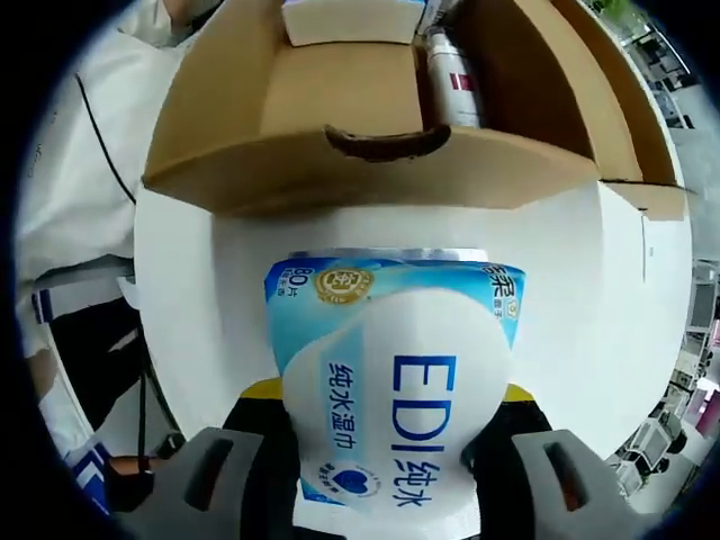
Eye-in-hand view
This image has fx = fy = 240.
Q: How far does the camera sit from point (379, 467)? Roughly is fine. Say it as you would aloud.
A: six centimetres
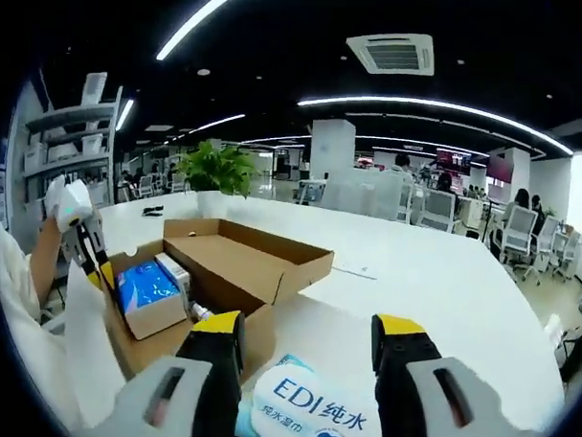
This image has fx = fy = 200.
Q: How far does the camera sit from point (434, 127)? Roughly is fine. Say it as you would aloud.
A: three hundred sixty-seven centimetres
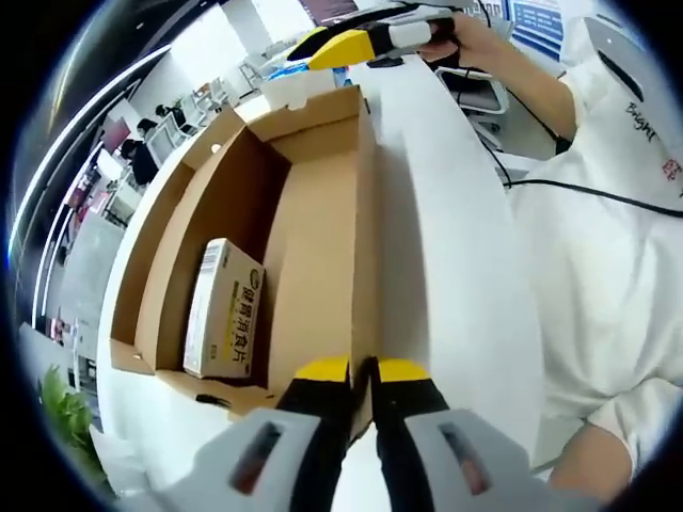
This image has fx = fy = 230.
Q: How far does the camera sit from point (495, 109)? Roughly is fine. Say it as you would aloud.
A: eighty-seven centimetres
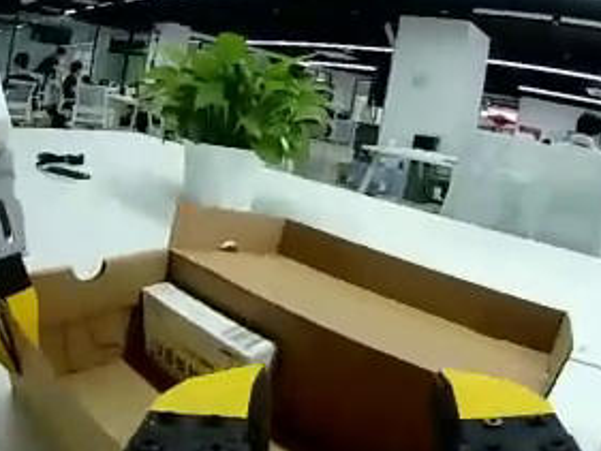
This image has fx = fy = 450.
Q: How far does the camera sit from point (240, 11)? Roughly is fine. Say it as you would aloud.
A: four hundred seventy-eight centimetres
